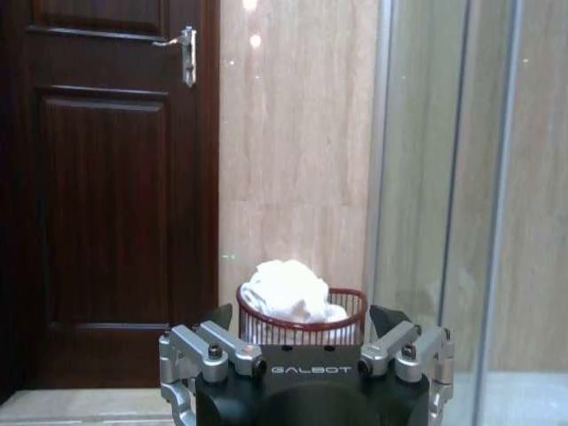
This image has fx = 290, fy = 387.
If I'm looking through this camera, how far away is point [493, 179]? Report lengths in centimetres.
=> Roughly 52.7 cm.
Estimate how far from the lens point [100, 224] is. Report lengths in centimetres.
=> Estimated at 102.2 cm.
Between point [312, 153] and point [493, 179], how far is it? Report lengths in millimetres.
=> 533 mm
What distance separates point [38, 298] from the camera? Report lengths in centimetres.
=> About 102.8 cm from the camera.
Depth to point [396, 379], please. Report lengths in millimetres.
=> Somewhere near 135 mm.
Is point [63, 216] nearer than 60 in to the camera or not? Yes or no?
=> yes
